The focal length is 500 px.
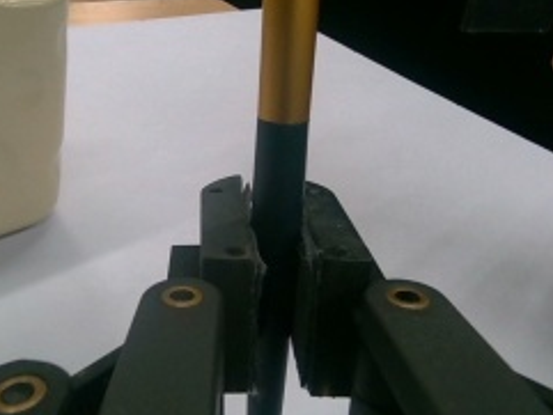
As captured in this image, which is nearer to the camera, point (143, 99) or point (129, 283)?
point (129, 283)

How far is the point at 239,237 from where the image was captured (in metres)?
0.09

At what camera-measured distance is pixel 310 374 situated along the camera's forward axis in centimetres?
8.6

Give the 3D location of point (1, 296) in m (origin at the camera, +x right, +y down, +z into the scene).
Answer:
(-0.113, 0.037, 0.191)

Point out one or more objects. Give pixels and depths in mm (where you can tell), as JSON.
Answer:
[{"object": "handle", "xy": [278, 205], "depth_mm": 88}, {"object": "gold band", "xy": [290, 44]}]

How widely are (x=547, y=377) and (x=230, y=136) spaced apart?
8.92 inches

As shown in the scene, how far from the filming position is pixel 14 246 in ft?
0.70

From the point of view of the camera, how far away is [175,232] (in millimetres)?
254

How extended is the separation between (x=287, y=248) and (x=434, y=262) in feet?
0.76

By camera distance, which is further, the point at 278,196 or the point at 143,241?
the point at 143,241

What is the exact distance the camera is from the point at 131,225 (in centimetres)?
24.8

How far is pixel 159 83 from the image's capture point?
376 mm

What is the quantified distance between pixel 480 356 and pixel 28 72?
0.555 feet

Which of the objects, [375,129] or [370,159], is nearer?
[370,159]

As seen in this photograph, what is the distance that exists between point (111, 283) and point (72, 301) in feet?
0.07

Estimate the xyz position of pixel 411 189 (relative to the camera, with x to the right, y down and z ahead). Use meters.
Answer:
(0.092, -0.013, 0.360)

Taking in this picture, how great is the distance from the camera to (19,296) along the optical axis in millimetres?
194

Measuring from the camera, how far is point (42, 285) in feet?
0.67
